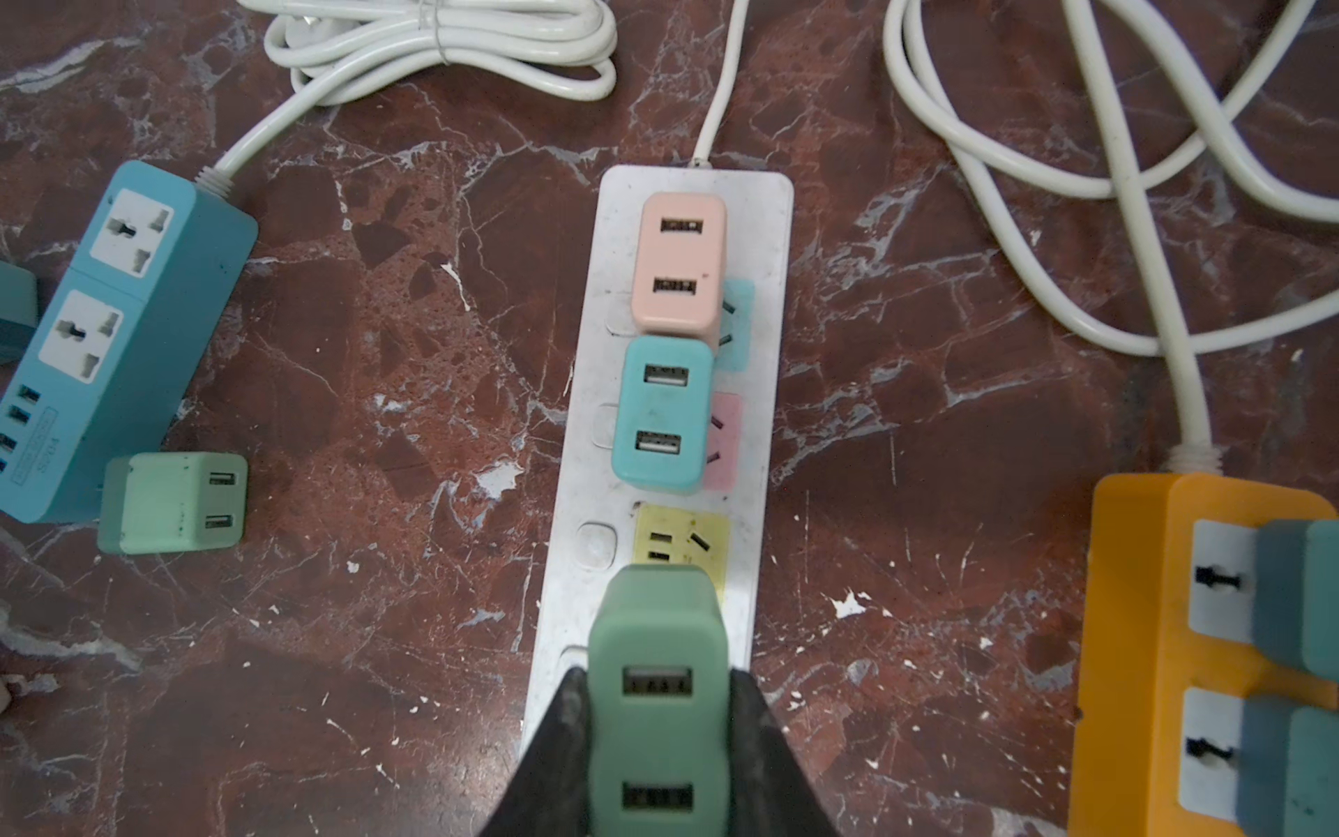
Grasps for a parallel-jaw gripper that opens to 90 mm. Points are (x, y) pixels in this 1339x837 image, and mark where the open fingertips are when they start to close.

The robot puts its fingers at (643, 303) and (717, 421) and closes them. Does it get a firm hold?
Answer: No

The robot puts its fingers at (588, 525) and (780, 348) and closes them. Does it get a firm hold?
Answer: Yes

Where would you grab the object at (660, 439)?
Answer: [[612, 356], [748, 365]]

